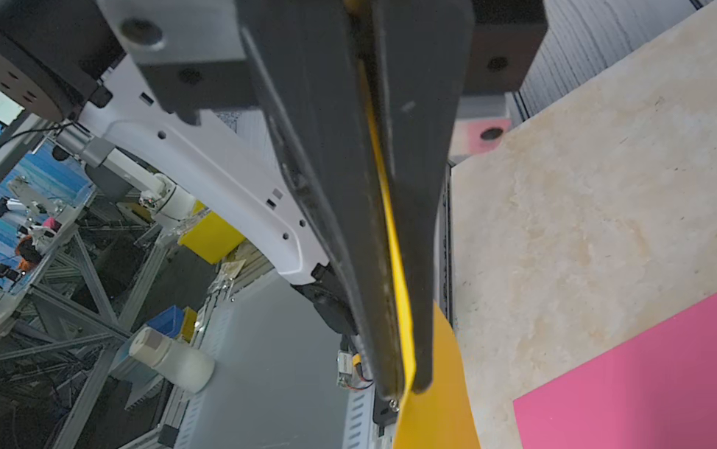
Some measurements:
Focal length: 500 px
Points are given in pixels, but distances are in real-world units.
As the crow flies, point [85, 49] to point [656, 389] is 0.436 metres.
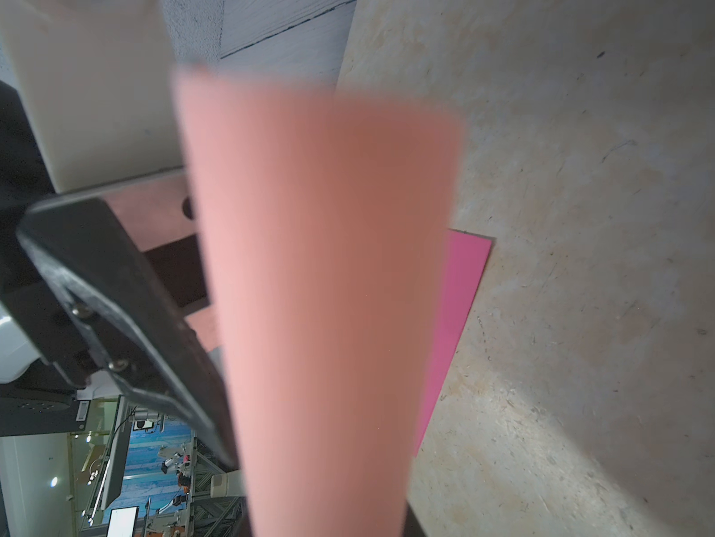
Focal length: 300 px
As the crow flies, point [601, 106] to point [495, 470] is 0.240 metres.
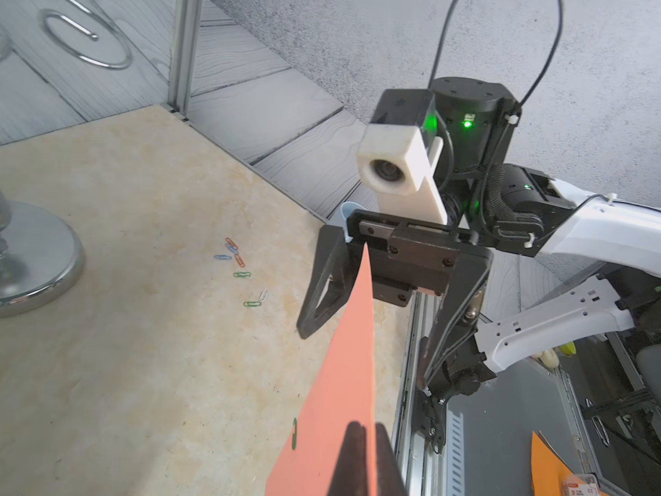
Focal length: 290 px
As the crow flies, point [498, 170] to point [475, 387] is 0.374 metres.
